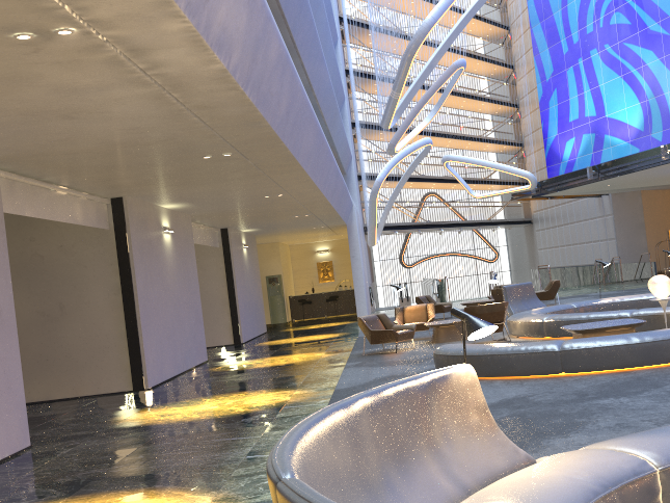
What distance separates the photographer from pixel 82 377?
16.5 meters

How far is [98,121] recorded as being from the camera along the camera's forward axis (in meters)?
9.72

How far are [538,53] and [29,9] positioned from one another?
1492 inches

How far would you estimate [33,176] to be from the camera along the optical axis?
13.0 m

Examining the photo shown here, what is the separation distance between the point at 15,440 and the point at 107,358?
5.89m

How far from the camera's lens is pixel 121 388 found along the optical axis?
16.4m

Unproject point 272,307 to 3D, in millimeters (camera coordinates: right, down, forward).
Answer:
(-2624, 2360, 39185)

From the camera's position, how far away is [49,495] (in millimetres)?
7960

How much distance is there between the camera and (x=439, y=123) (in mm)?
52035

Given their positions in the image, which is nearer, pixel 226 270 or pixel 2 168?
pixel 2 168

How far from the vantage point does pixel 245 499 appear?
6829 mm

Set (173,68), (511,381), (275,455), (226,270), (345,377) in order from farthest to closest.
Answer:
1. (226,270)
2. (345,377)
3. (511,381)
4. (173,68)
5. (275,455)

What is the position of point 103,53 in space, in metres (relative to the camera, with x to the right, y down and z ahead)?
(-1.76, -1.51, 7.18)

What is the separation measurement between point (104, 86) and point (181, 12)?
2130 millimetres

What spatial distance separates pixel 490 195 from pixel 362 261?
30.6ft

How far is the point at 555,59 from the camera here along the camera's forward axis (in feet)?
131

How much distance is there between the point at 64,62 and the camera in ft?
24.0

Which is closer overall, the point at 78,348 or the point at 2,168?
the point at 2,168

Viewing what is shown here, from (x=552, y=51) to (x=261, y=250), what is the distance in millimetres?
15446

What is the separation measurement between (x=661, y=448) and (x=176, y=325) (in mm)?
15037

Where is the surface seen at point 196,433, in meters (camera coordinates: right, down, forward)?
(-1.55, 2.06, 10.44)

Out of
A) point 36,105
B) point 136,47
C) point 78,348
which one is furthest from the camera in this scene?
point 78,348

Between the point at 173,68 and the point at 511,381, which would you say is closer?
the point at 173,68
